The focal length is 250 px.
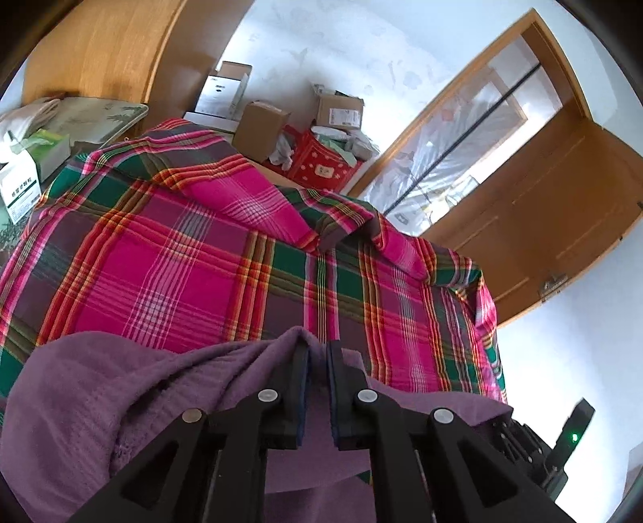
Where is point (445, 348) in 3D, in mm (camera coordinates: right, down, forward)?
(195, 101, 334)

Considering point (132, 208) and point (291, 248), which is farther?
point (291, 248)

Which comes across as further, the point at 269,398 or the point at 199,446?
the point at 269,398

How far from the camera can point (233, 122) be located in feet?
2.735

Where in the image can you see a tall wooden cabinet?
(105, 48)

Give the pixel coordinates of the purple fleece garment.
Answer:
[121, 386]

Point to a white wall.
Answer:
(342, 48)

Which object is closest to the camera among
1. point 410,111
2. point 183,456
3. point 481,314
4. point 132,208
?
point 183,456

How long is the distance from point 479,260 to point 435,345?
1.271 metres

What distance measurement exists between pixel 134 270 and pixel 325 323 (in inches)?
7.00

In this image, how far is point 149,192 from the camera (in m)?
0.192

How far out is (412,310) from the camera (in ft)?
1.084

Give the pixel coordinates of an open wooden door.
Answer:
[563, 217]

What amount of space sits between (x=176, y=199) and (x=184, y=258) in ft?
0.235

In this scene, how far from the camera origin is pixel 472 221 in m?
1.427

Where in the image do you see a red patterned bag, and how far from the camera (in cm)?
(322, 165), 92.6 cm

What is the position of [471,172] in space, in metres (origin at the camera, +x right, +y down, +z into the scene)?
(1.112, -0.805, 1.422)

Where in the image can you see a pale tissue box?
(48, 149)

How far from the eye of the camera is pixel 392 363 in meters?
0.253

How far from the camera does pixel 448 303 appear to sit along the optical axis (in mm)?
409

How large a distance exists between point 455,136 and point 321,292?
1.629 metres

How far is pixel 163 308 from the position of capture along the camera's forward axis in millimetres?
156

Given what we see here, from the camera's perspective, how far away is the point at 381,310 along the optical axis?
0.291 meters
